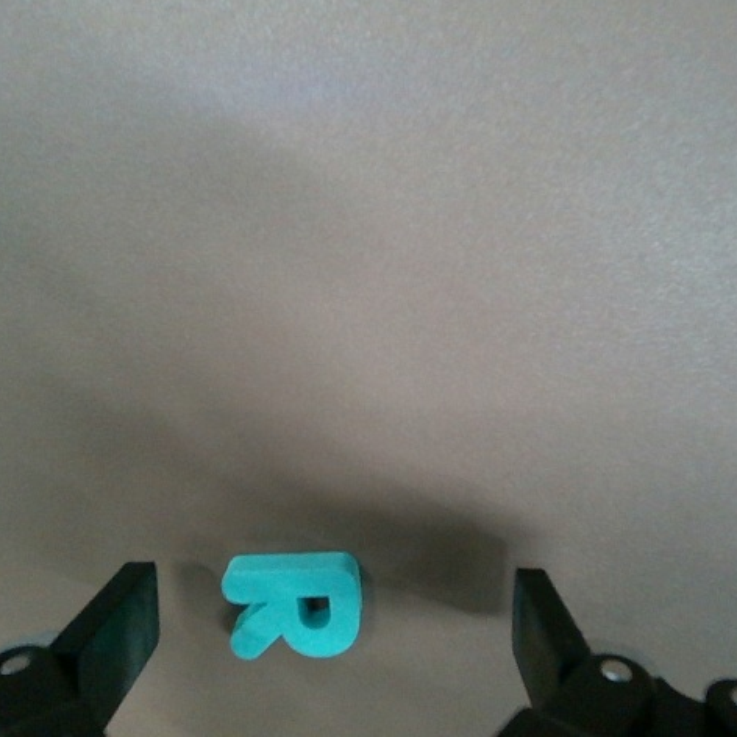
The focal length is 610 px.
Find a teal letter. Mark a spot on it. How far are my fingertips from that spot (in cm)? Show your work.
Where the fingertips would meet: pixel (337, 597), depth ~ 16.4 cm
Teal letter: pixel (281, 587), depth ~ 14.6 cm
Ahead = object depth - fingertip depth = 14.6 - 16.4 = -1.8 cm
Right of the fingertips ~ -1.2 cm
Down from the fingertips ~ -0.9 cm
Distance = sqrt(ahead**2 + right**2 + down**2) = sqrt((-1.8)**2 + (-1.2)**2 + (-0.9)**2) = 2.3 cm
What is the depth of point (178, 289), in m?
0.141
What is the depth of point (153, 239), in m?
0.139
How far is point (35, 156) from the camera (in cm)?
13.6
